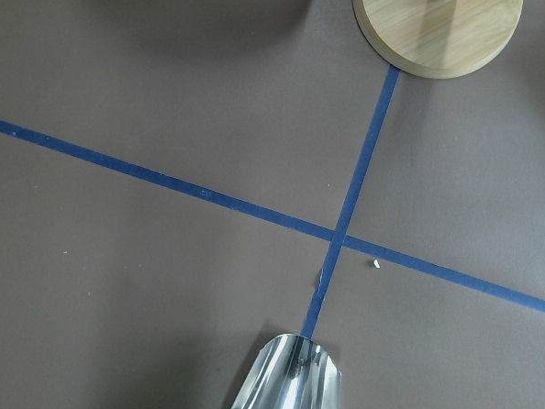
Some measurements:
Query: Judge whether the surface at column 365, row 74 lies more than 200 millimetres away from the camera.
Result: Yes.
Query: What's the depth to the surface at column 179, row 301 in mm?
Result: Around 359 millimetres.
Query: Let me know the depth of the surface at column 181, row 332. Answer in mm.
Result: Around 359 millimetres.
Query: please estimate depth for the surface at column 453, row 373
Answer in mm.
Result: Around 367 millimetres.
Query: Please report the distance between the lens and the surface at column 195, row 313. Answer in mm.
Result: Around 360 millimetres.
